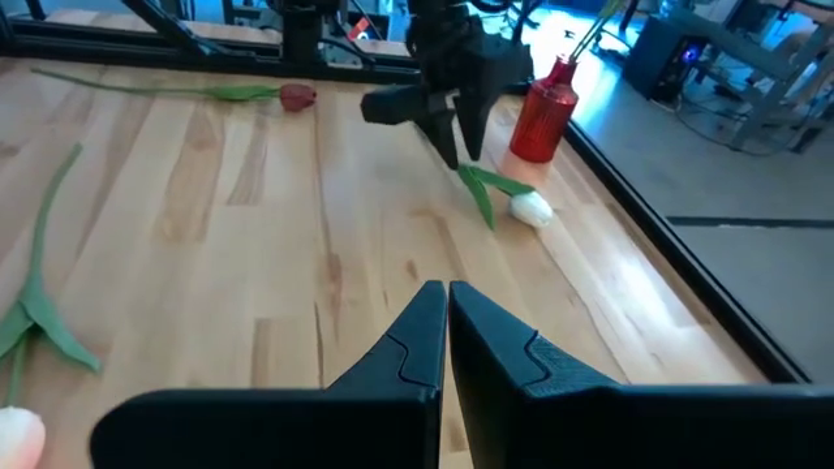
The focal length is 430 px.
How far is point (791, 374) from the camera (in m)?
0.335
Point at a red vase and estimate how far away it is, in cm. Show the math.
Location: (551, 99)
Edge pixels: (527, 159), (566, 61)
Size in pixels = √((566 − 527)² + (159 − 61)²) = 105 px
Physical size ≈ 12.1 cm
Distance from the camera = focal length × physical size / size in pixels = 430 × 12.1 / 105 = 49.6 cm
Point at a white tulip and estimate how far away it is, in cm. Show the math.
Location: (531, 209)
Edge pixels: (513, 197), (551, 219)
Size in pixels = √((551 − 513)² + (219 − 197)²) = 44 px
Physical size ≈ 4.5 cm
Distance from the camera = focal length × physical size / size in pixels = 430 × 4.5 / 44 = 44.0 cm
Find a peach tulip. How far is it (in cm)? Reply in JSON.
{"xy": [21, 425], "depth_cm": 21.5}
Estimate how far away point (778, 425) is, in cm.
3.5
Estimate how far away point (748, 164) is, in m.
2.606
